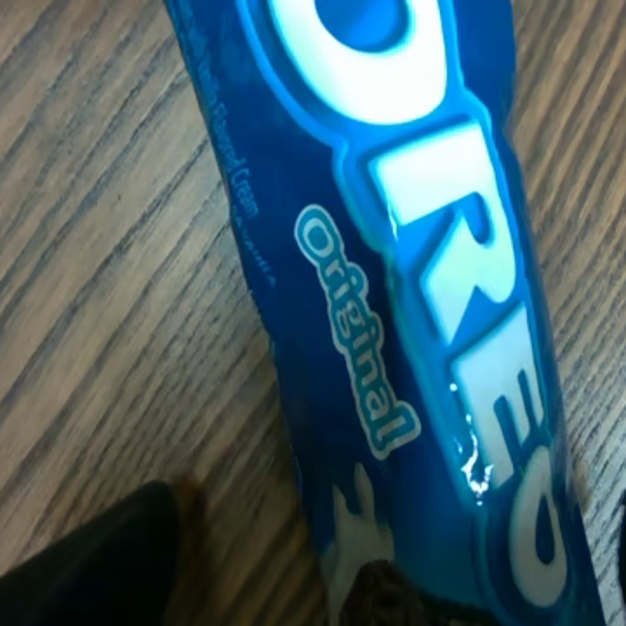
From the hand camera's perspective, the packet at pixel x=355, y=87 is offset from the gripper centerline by 6.7 centimeters up.
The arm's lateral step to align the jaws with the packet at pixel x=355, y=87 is 0.3 centimeters left.
